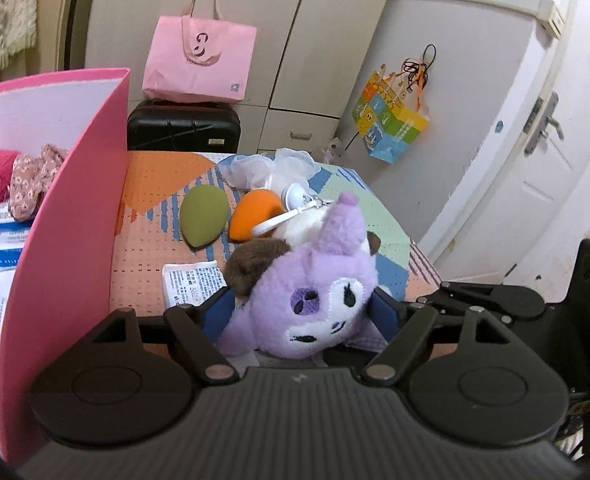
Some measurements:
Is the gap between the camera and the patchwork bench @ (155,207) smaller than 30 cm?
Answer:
yes
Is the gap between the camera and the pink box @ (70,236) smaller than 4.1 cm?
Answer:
no
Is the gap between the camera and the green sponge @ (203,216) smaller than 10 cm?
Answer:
no
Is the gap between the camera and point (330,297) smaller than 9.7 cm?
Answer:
no
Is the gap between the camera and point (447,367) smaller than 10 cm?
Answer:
yes
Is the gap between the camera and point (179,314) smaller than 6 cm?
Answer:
no
